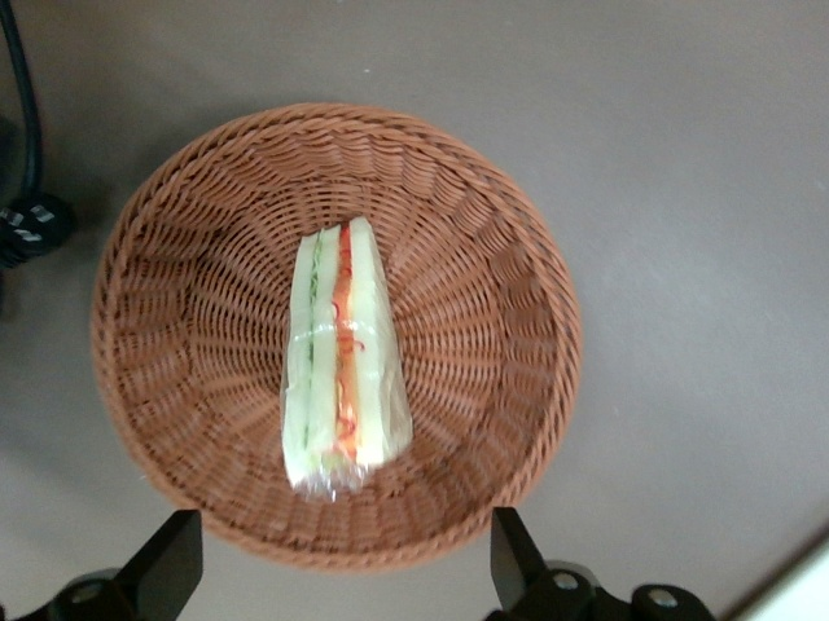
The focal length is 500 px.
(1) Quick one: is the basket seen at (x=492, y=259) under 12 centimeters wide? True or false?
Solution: False
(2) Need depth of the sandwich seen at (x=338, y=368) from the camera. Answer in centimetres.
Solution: 25.5 centimeters
